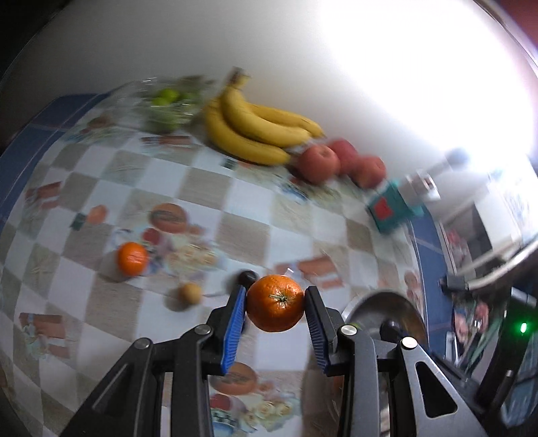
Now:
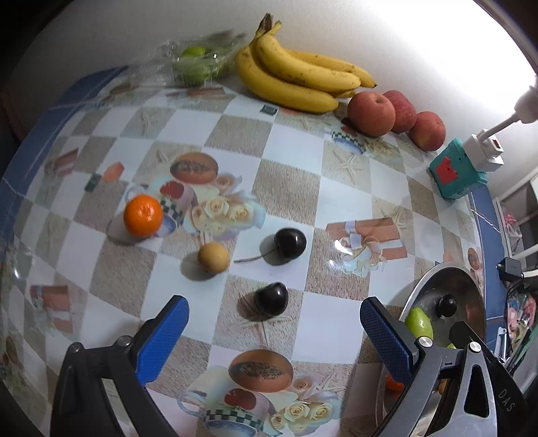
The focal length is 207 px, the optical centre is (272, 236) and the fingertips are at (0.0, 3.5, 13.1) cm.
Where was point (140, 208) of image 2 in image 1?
[131, 253]
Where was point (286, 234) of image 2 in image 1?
[244, 276]
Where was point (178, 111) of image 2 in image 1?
[152, 160]
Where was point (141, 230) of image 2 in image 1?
[131, 271]
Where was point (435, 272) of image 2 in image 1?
[369, 296]
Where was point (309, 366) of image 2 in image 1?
[269, 373]
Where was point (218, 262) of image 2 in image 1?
[193, 297]
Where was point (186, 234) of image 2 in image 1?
[166, 275]
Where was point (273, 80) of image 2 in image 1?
[235, 135]
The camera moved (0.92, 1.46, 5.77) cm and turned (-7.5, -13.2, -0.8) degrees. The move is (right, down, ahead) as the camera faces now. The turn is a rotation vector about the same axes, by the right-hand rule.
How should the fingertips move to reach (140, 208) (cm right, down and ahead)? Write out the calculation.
In image 1: (131, 253)
Lens distortion: too large to triangulate
Depth by eye ≈ 14.2 cm
Right of the camera ≈ -10.8 cm
Down from the camera ≈ -2.3 cm
Offset = (right, down, depth) - fingertips = (-10.8, -2.3, 14.2) - (0.0, 3.5, 13.1) = (-10.8, -5.8, 1.1) cm
Would the fingertips close on that exact spot? no
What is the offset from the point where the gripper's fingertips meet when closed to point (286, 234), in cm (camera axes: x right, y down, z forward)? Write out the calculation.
In image 1: (244, 276)
Lens distortion: too large to triangulate
Depth by eye ≈ 16.7 cm
Right of the camera = (x - centre x) * depth / focal length = (286 - 272) * 16.7 / 207 = 1.1 cm
Down from the camera = (y - centre y) * depth / focal length = (234 - 236) * 16.7 / 207 = -0.2 cm
Offset = (right, down, depth) - fingertips = (1.1, -0.2, 16.7) - (0.0, 3.5, 13.1) = (1.1, -3.7, 3.6) cm
Would the fingertips close on that exact spot? no
